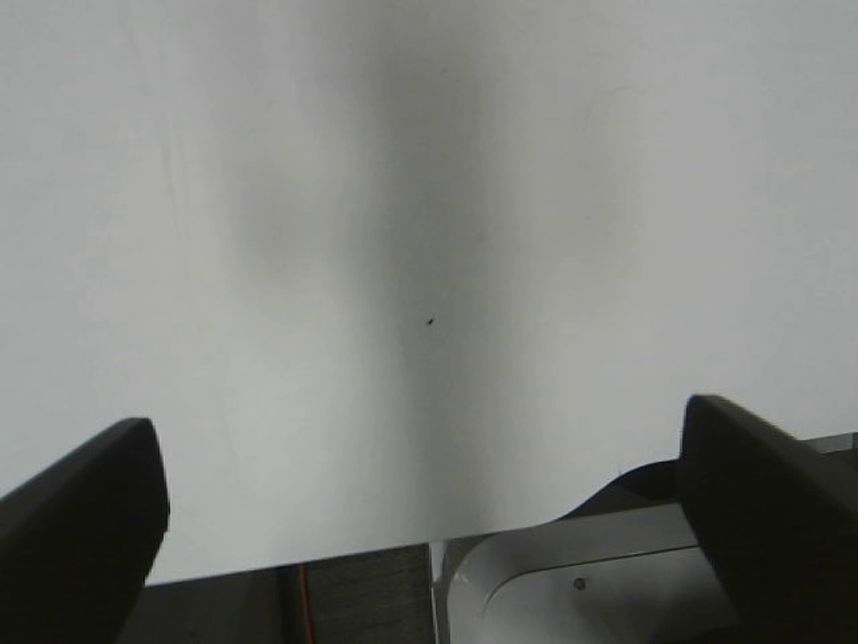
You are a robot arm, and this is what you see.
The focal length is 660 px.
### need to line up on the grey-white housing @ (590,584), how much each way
8.4 cm to the right, 18.2 cm down

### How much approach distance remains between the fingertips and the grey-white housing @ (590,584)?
approximately 15.8 cm

